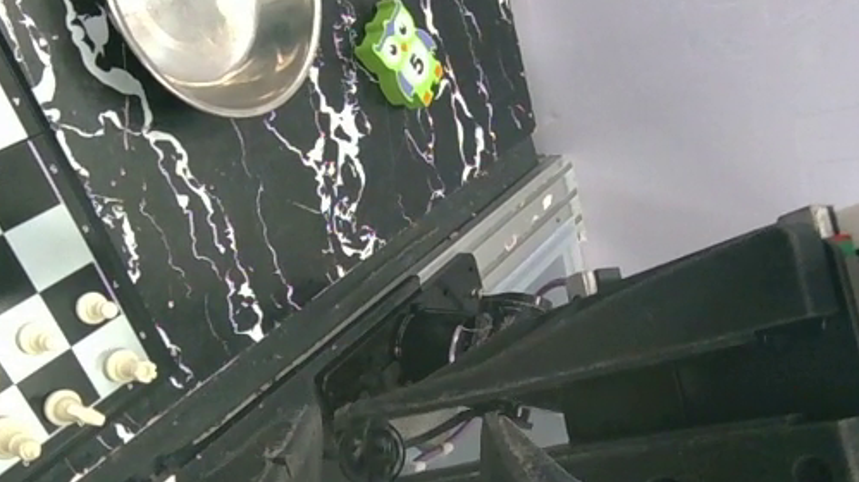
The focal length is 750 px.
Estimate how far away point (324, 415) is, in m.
0.53
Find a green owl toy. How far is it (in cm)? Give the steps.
Location: (405, 61)
Edge pixels: (372, 15), (433, 102)
Apparent size = √((433 − 372)² + (102 − 15)²) = 106 px
Real size ≈ 7.8 cm
Depth = focal length × real size ÷ apparent size = 750 × 7.8 ÷ 106 = 55.2 cm
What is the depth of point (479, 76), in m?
0.64
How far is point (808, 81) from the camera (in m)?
0.59
